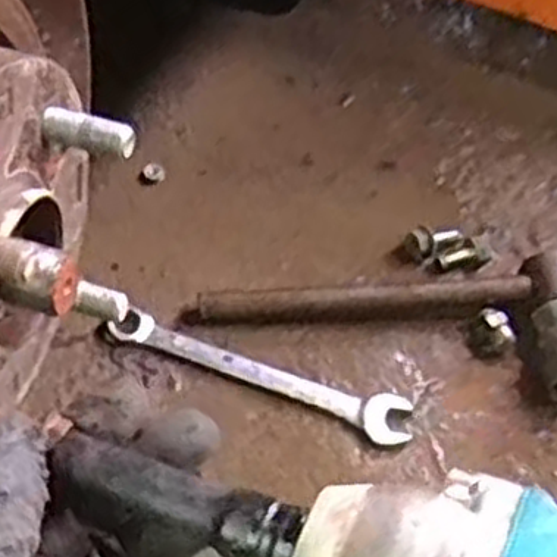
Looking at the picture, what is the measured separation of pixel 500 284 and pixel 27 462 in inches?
18.28

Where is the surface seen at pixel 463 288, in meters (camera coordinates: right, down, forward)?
(0.120, 0.007, 0.703)

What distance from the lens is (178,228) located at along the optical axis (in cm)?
74.1

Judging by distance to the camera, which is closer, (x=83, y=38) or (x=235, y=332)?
(x=83, y=38)

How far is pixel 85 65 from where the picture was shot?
43.1 centimetres

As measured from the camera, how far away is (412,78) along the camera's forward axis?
0.834 metres

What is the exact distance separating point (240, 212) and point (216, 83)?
0.388ft

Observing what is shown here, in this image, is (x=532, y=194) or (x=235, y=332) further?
(x=532, y=194)

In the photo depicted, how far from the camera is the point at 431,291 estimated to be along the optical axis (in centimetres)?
70.2

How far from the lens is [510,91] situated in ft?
2.724

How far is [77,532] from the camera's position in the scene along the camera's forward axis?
0.316 meters

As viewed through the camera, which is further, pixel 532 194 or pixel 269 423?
pixel 532 194

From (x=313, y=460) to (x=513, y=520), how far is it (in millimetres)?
380

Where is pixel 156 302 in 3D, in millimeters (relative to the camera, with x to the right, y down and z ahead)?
(-82, 16, 700)

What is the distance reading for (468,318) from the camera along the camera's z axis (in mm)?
711

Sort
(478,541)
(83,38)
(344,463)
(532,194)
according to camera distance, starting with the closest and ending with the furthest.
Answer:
(478,541) < (83,38) < (344,463) < (532,194)

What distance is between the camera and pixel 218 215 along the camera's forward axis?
2.464 feet

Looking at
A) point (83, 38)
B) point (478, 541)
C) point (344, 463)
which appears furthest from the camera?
point (344, 463)

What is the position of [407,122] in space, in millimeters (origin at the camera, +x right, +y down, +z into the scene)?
(96, -117, 810)

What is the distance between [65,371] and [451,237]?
0.276 m

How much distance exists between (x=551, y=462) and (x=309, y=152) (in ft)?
0.927

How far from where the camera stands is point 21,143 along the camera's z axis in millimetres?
330
